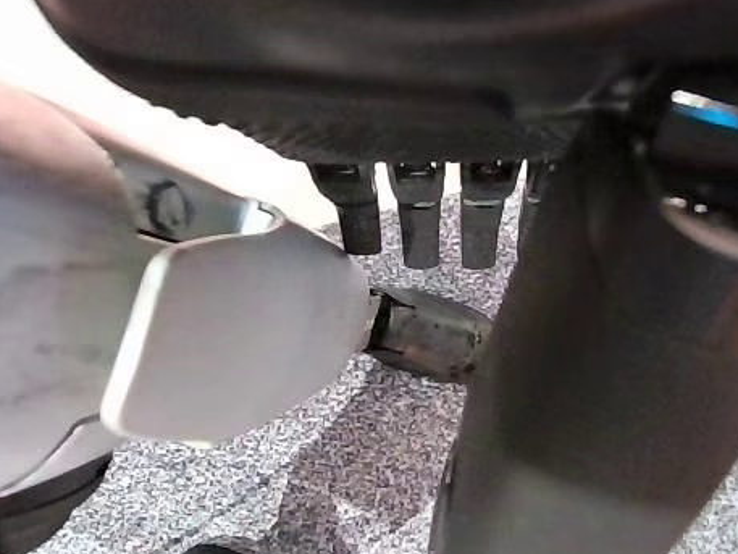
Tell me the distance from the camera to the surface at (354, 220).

Around 16.4 centimetres.

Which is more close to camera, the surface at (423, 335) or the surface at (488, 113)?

The surface at (488, 113).

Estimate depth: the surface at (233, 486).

Around 42.5 centimetres.

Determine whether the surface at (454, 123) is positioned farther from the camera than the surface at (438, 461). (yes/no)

No.

